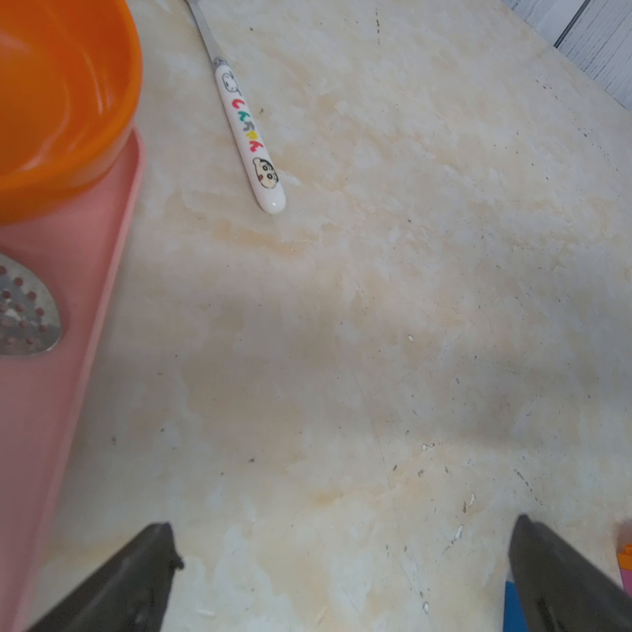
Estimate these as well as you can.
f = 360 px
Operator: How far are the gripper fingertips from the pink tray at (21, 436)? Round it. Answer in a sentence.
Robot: The straight-line distance between the gripper tips and the pink tray at (21, 436) is 5 inches.
